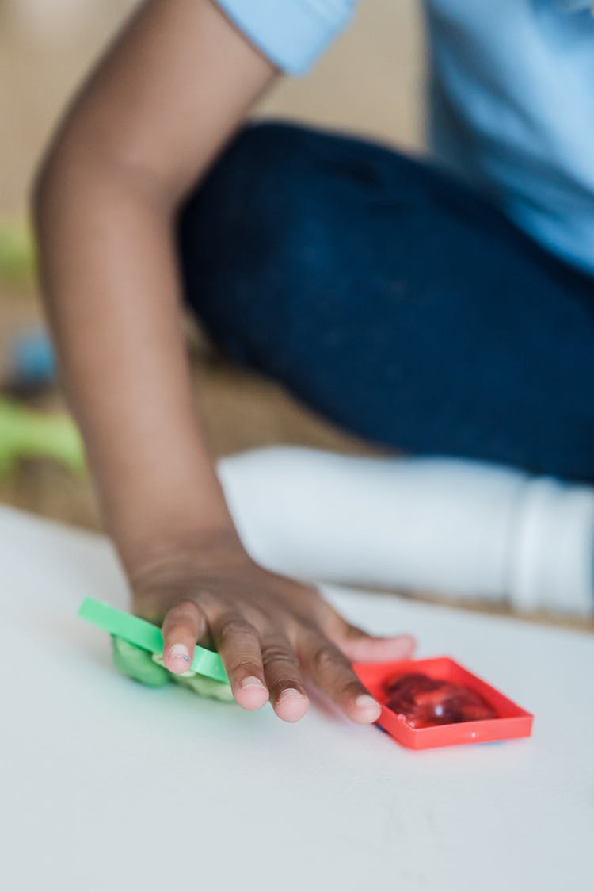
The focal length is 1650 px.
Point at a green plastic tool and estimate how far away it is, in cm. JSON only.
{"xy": [146, 635], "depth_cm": 63.3}
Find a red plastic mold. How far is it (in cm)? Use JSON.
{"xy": [444, 733], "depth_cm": 62.5}
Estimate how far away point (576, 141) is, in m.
0.81
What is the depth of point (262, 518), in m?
0.90
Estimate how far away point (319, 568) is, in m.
0.91
